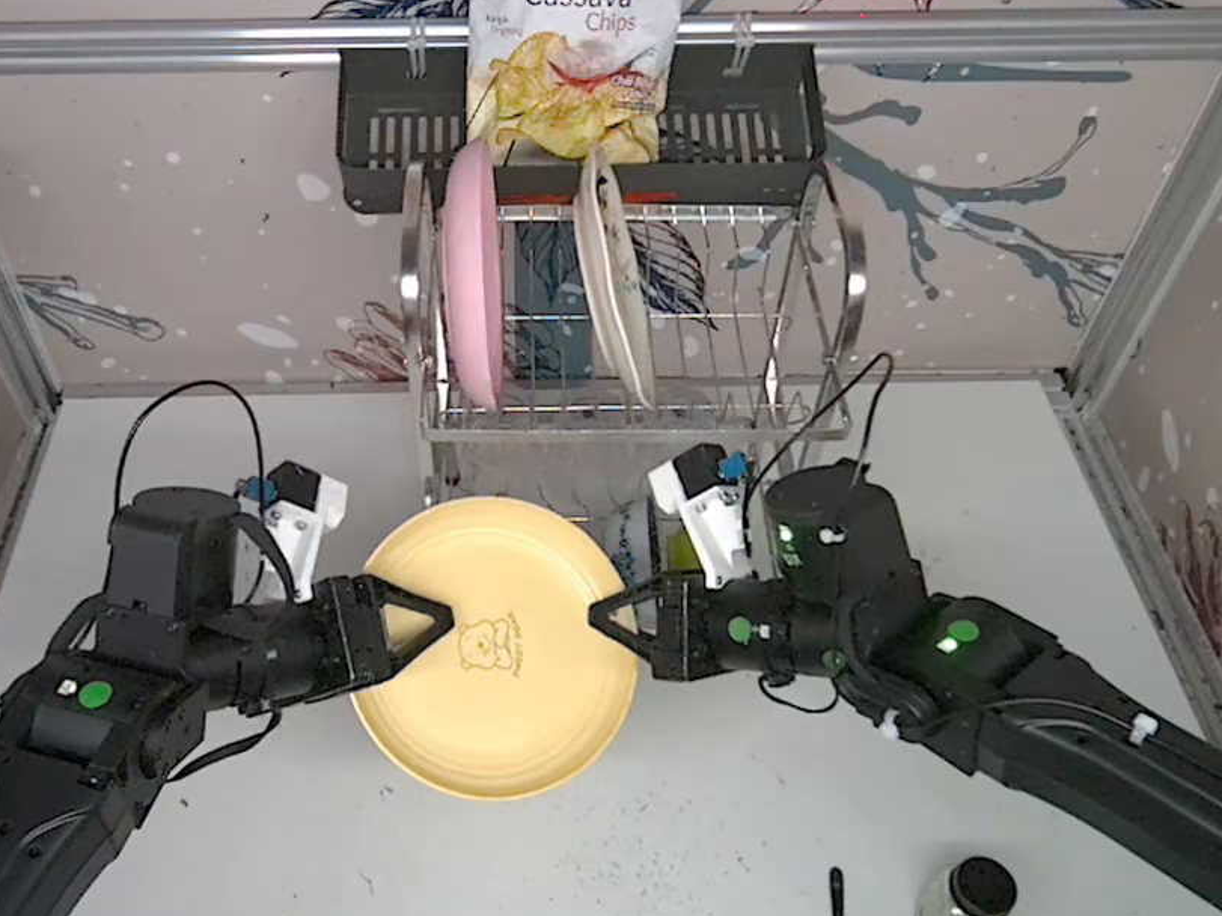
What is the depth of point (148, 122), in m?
1.04
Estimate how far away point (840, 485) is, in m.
0.61
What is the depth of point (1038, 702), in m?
0.54
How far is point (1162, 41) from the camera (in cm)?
96.1
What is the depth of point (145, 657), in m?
0.57
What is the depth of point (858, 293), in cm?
76.5
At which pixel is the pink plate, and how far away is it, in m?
(470, 234), 0.712 m
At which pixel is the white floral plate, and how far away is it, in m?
(606, 219), 0.862 m
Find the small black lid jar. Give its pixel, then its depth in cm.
(959, 910), 77.3 cm
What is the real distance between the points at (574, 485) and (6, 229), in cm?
63.3
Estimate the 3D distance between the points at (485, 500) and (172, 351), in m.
0.63
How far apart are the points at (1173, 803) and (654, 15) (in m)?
0.66
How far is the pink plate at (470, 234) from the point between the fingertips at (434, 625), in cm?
25.9
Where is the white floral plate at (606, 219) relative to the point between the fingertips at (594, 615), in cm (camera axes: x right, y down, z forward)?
1.7, -30.0, 9.8
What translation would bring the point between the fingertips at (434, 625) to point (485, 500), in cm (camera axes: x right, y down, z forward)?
3.4, -8.3, 1.9
